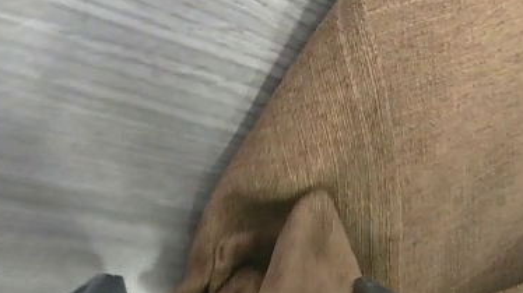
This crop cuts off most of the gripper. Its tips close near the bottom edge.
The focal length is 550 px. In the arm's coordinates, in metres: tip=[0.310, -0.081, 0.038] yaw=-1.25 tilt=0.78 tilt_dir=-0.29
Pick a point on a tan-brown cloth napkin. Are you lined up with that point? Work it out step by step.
Tan-brown cloth napkin: pixel (442, 151)
Going straight down, the gripper lands at: (215, 275)
Offset right in the image: about 0.103 m
Offset up in the image: about 0.028 m
Image right, in the arm's axes = (cos(yaw), sin(yaw)) = (cos(-1.25), sin(-1.25)) = (0.315, -0.949)
Image up, in the arm's axes = (-sin(yaw), cos(yaw)) = (0.949, 0.315)
Move = offset right * image right + offset up * image up = 0.103 * (0.315, -0.949) + 0.028 * (0.949, 0.315) = (0.059, -0.089) m
Goal = tip + move = (0.310, -0.081) + (0.059, -0.089) = (0.369, -0.170) m
Length of the move = sqrt(0.059^2 + (-0.089)^2) = 0.107 m
Lined up (within 0.02 m)? 0.107 >= 0.02, so no
